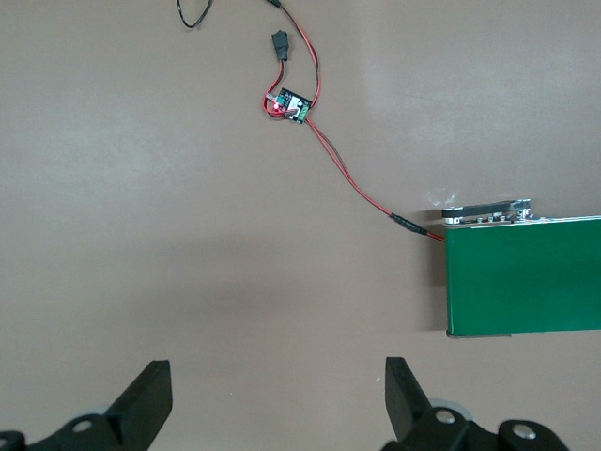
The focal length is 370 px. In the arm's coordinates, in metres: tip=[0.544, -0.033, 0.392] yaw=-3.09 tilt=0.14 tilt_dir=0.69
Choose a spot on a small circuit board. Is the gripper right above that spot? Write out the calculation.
Small circuit board: pixel (291, 102)
Spot straight below the gripper: (326, 225)
Error right in the picture: about -0.049 m
Error up in the picture: about 0.180 m
Picture right, in the arm's axes = (cos(yaw), sin(yaw)) = (cos(-3.09), sin(-3.09)) = (-0.999, -0.052)
Picture up, in the arm's axes = (-sin(yaw), cos(yaw)) = (0.052, -0.999)
Move = error right * picture right + error up * picture up = -0.049 * (-0.999, -0.052) + 0.180 * (0.052, -0.999) = (0.058, -0.177) m
Goal = tip + move = (0.544, -0.033) + (0.058, -0.177) = (0.602, -0.210) m
Length of the move = sqrt(0.058^2 + (-0.177)^2) = 0.186 m
Lined up (within 0.02 m)? 0.186 >= 0.02, so no
